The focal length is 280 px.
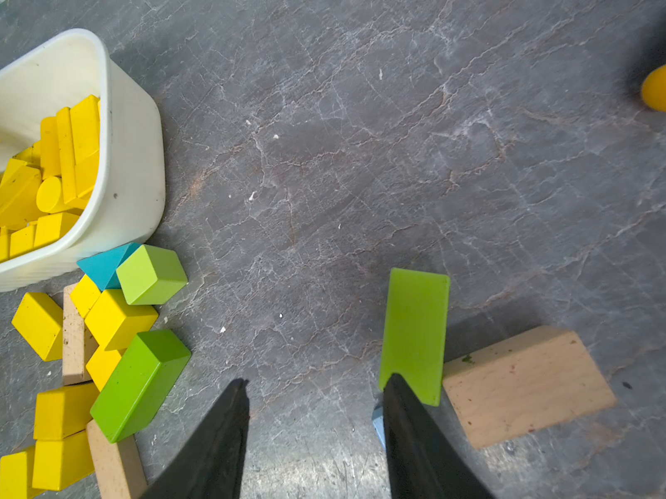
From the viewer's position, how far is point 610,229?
157 mm

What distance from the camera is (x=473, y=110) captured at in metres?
0.183

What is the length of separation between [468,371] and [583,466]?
0.236ft

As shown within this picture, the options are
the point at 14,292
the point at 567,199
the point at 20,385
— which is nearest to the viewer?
the point at 567,199

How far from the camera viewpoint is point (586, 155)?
0.540 ft

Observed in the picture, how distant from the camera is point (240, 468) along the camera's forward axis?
9.2 centimetres

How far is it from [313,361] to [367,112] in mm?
164

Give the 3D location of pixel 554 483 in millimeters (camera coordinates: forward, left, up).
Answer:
(147, -106, -106)

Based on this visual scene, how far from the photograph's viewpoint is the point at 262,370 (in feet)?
0.625

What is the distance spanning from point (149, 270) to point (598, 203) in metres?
0.275

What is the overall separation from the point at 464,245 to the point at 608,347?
7.8cm

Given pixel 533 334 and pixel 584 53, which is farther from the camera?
pixel 584 53

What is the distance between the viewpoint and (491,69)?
18.4 cm

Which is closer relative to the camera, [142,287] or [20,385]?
[142,287]

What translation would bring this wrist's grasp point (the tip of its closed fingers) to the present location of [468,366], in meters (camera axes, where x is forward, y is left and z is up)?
(0.044, -0.071, -0.004)

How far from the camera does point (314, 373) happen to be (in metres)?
0.182

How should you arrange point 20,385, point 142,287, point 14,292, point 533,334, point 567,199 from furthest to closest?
point 14,292, point 20,385, point 142,287, point 567,199, point 533,334

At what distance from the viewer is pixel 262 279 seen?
7.90 inches

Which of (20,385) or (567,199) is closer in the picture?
(567,199)

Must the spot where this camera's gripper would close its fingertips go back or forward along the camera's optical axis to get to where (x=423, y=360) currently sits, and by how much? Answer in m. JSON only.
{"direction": "forward", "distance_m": 0.045}

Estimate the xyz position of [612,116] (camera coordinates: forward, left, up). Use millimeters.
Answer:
(164, -153, 69)

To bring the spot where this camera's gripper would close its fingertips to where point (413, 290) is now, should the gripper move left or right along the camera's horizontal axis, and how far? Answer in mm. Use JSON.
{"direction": "right", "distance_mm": 47}

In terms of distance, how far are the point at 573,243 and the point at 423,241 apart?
0.247 ft

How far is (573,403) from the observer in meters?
0.128

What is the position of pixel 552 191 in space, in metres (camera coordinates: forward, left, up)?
(0.166, -0.123, 0.031)

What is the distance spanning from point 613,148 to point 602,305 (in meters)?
0.080

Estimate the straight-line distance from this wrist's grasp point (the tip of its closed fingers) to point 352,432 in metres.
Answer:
0.094
